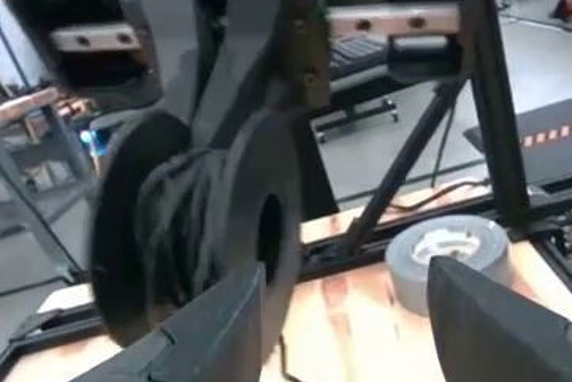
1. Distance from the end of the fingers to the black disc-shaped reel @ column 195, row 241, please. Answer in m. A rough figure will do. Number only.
0.04
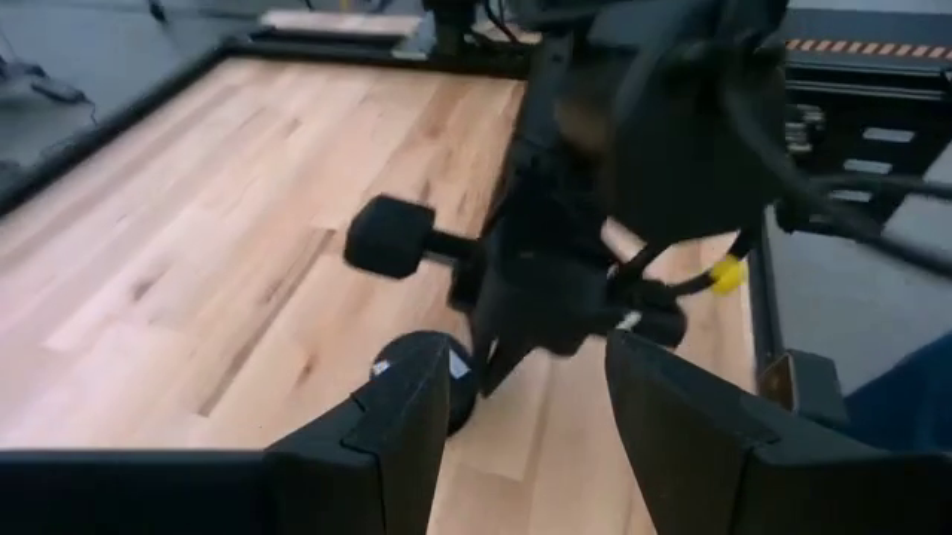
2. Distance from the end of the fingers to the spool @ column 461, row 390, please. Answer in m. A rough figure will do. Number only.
0.20
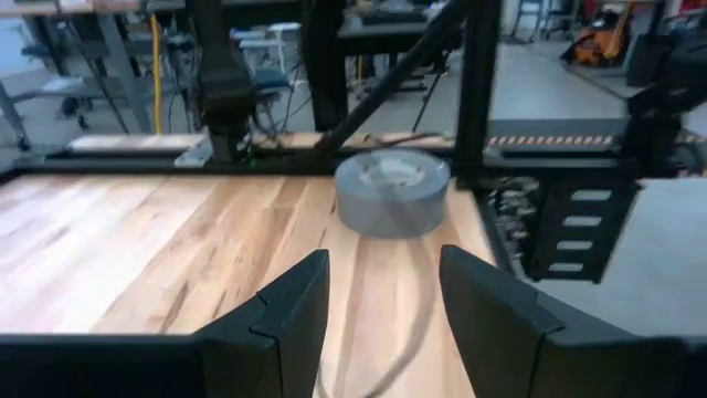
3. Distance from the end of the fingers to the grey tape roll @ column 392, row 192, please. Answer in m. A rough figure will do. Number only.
0.30
